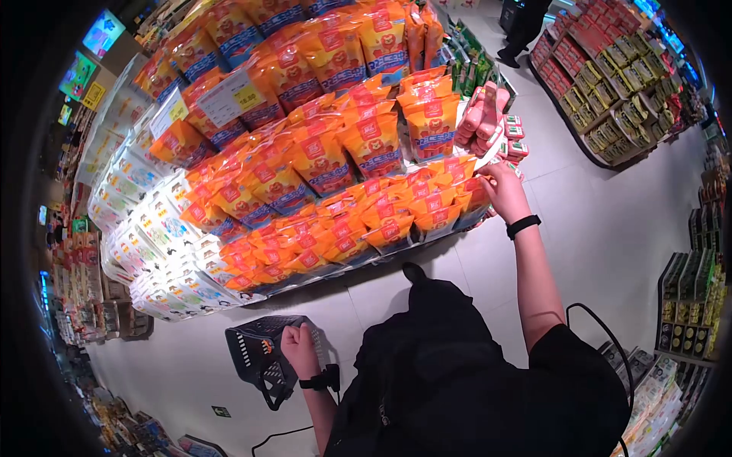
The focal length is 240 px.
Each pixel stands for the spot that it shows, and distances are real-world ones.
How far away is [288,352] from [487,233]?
163.3 cm

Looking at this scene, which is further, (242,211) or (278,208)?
(278,208)

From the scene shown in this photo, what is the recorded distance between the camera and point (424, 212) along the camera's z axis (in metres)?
0.602

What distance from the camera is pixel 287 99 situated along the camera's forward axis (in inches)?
18.72

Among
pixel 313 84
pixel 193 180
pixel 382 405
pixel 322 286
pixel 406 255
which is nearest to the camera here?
pixel 382 405

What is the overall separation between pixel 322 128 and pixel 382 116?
0.137 metres

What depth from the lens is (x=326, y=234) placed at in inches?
23.49

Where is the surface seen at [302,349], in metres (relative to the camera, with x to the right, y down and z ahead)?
(-0.181, 0.264, 0.449)

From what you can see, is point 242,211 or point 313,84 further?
point 242,211

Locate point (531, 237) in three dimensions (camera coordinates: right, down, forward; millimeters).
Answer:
(301, 15, 414)

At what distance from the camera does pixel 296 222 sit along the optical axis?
2.041 feet

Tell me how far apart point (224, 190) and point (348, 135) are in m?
0.338

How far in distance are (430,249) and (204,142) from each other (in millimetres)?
1429

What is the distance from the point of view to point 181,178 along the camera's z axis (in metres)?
0.496

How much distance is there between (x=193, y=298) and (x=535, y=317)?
3.605 ft

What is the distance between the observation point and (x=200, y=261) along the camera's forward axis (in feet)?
1.997

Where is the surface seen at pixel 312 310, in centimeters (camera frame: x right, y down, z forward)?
(-53.3, 59.2, 160.5)

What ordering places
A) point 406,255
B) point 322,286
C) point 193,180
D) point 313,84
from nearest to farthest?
1. point 313,84
2. point 193,180
3. point 406,255
4. point 322,286

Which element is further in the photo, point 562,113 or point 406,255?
point 562,113

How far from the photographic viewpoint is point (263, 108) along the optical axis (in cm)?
45.4

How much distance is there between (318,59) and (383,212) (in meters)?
0.417

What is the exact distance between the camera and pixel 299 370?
431 millimetres

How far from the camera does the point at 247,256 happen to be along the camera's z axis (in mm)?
617
